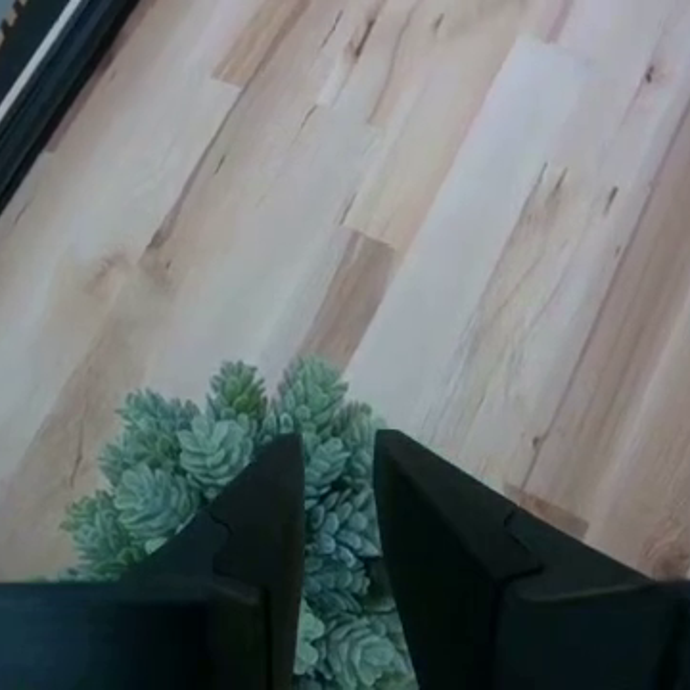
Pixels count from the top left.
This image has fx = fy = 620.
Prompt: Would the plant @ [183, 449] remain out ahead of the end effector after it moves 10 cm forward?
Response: No.

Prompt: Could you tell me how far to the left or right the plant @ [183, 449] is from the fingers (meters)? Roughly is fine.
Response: The side-to-side move that centers the gripper on the plant @ [183, 449] is 0.04 m left.

